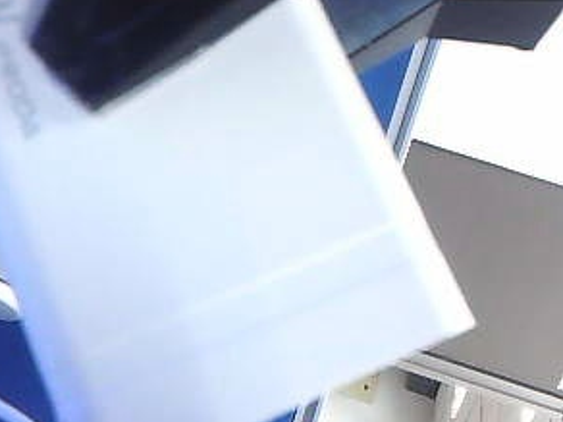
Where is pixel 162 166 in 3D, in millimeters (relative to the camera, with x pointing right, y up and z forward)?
(-13, 5, 96)

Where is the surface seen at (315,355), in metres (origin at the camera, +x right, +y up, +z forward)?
(0.004, -0.015, 0.094)

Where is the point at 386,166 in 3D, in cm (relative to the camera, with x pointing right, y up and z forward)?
(1.2, 0.5, 9.9)

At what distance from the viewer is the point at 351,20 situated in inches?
6.04

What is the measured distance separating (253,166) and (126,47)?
1.9 cm

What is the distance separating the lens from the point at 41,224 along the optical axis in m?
0.093

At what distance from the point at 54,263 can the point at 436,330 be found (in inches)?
1.64

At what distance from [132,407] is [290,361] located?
0.017m

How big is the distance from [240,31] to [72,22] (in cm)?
1.9

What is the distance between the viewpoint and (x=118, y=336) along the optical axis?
0.091 m

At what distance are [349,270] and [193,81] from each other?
0.028 meters

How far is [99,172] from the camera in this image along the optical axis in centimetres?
9.5

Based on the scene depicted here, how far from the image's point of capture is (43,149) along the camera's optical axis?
0.311 feet

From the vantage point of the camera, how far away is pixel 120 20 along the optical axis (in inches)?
3.65

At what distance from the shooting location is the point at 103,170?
0.311 feet

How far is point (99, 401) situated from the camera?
0.297 feet

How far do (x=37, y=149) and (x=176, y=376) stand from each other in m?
0.029

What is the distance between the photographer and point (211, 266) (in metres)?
0.094
